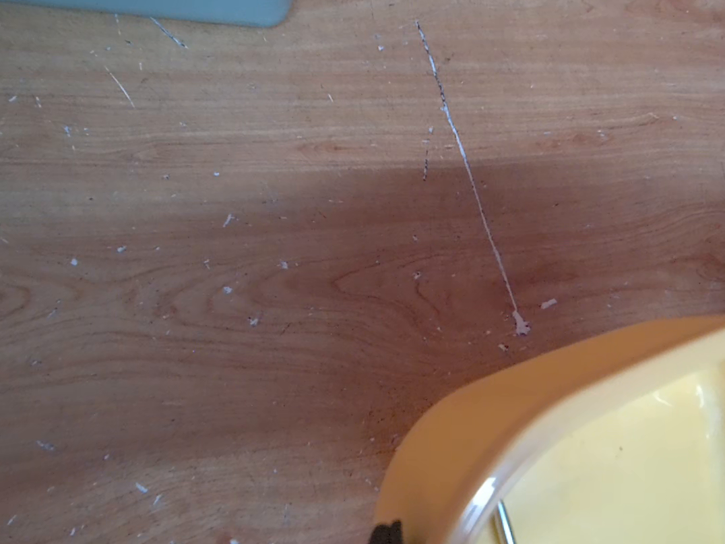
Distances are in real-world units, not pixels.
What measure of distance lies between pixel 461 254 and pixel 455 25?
13.3 cm

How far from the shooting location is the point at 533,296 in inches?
8.93

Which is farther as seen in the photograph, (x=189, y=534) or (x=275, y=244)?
(x=275, y=244)

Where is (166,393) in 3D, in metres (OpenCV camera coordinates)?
(-0.080, 0.048, 0.197)

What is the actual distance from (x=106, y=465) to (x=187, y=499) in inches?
1.32

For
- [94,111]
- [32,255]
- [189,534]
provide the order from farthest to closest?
[94,111]
[32,255]
[189,534]

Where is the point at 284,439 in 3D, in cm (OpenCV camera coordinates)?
(-3.2, 6.7, 19.6)

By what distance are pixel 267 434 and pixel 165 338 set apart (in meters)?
0.06

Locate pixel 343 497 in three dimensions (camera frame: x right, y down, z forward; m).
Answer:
(-0.007, 0.090, 0.192)

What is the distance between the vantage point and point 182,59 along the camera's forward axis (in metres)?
0.24

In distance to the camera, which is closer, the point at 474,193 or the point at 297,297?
the point at 297,297

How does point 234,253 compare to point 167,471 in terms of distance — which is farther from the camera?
point 234,253

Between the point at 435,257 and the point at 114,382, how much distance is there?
15.0 cm

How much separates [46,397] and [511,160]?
9.40 inches

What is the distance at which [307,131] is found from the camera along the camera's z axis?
0.24 meters

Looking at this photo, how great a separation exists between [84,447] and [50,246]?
8.1 cm

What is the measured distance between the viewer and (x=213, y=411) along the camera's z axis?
0.644 feet

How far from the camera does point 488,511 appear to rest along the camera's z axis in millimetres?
69

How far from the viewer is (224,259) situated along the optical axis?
215 mm

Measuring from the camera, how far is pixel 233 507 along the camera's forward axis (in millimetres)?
187

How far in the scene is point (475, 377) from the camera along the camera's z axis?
212 mm

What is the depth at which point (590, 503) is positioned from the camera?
0.14m

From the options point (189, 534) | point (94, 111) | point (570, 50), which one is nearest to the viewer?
point (189, 534)
